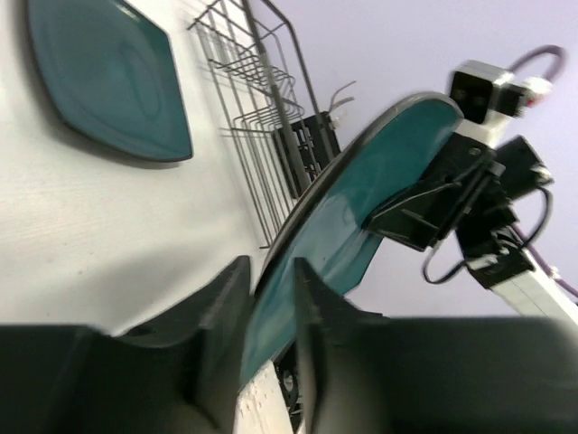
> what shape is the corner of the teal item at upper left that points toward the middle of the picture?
It's a rounded corner.
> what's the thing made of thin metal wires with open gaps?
a wire rack
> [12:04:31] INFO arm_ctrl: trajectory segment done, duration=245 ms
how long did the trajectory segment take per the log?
The segment took 245 ms.
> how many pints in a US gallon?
8 pints
> farther from camera: the plate at x=361, y=200 than the surface at x=79, y=386?
yes
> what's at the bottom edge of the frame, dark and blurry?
the gripper's fingers
